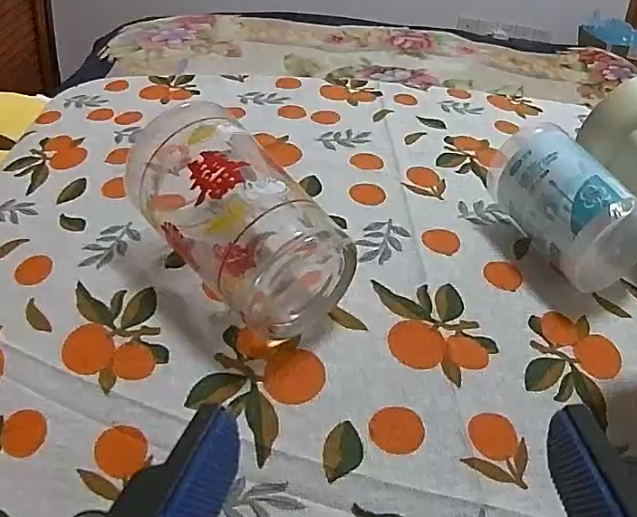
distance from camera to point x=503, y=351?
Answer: 0.230 m
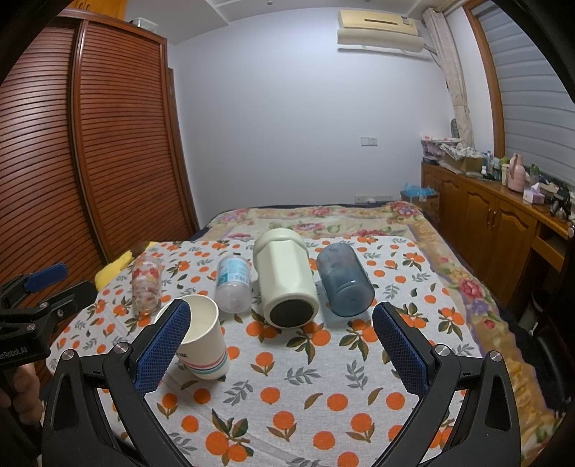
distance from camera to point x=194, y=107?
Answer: 1.948 m
